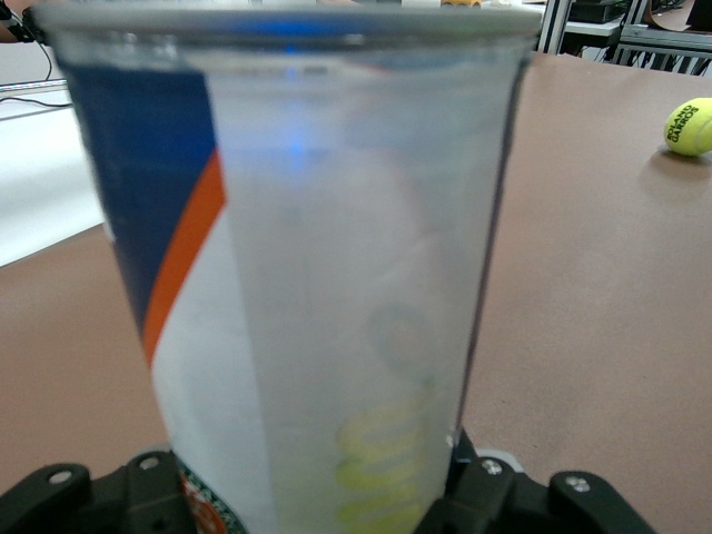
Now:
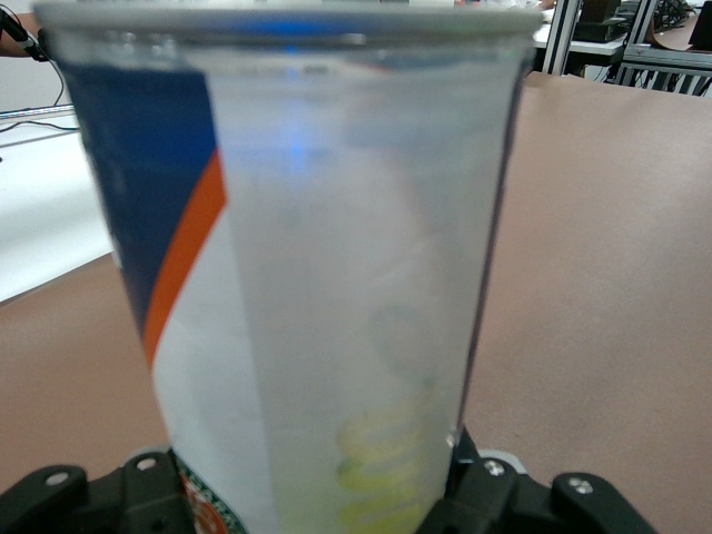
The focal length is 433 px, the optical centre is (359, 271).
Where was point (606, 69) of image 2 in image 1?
[604, 51]
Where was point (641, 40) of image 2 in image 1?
[638, 21]
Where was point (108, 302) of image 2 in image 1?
[93, 273]
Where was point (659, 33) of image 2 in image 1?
[657, 14]
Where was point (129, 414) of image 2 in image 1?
[113, 381]
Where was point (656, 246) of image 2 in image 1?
[650, 219]
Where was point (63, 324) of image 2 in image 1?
[47, 295]
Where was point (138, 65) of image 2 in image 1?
on the gripper
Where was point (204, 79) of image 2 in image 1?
on the gripper
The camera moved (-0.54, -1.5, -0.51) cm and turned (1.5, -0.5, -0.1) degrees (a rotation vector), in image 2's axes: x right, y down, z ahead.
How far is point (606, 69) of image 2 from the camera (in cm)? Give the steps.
Match in image 1: (604, 51)
Lens distortion: small
Without the rotation = (604, 51) rotated by (-1.5, 0.5, 0.1) degrees = (606, 64)
Shift in y = 64 - 69 = -5 px, too small to triangulate
Depth by eye ≈ 146.2 cm
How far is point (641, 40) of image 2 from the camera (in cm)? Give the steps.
Match in image 1: (638, 21)
Lens distortion: small
Without the rotation = (638, 21) rotated by (-1.5, 0.5, 0.1) degrees = (640, 35)
Shift in y = 35 - 40 = -5 px, too small to triangulate
Depth by eye ≈ 139.9 cm
